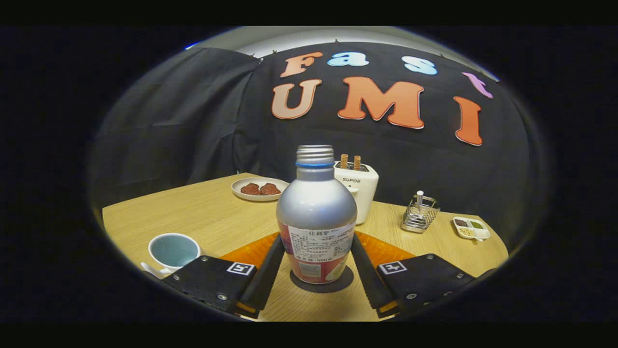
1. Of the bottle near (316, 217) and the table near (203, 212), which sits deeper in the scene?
table
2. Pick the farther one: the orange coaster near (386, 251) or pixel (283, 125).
pixel (283, 125)
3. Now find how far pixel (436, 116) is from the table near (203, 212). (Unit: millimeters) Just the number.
976
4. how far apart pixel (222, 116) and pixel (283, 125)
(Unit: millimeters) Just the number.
375
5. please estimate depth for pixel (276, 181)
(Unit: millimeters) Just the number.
646
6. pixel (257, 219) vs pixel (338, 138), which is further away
pixel (338, 138)
